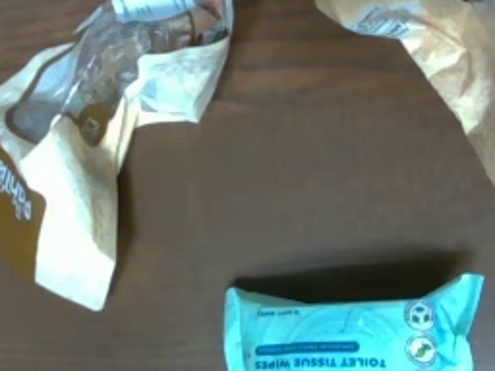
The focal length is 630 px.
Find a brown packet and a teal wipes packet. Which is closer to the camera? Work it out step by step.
Brown packet: at (62, 172), depth ~ 32.0 cm
Teal wipes packet: at (360, 354), depth ~ 28.0 cm
Comparison: 28.0 < 32.0
Closer: teal wipes packet
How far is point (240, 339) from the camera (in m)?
0.31
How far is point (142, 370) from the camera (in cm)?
36.3
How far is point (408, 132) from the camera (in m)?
0.32
